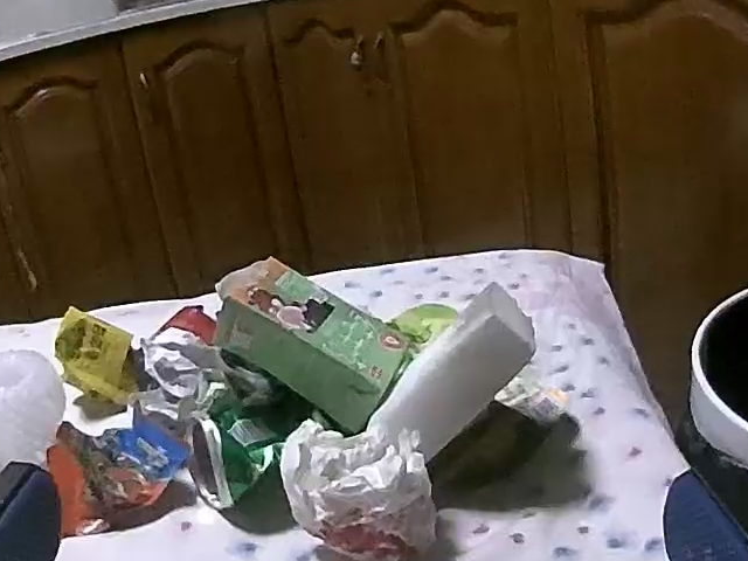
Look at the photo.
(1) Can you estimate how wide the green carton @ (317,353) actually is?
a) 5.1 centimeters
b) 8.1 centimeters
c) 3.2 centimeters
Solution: a) 5.1 centimeters
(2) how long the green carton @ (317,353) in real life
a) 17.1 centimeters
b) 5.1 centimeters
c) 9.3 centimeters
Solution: c) 9.3 centimeters
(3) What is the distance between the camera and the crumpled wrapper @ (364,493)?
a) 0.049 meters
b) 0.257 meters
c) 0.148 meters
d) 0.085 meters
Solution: b) 0.257 meters
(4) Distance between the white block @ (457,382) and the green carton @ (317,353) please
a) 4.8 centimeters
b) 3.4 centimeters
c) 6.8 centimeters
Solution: c) 6.8 centimeters
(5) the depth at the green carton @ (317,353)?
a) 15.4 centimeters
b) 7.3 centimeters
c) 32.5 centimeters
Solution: c) 32.5 centimeters
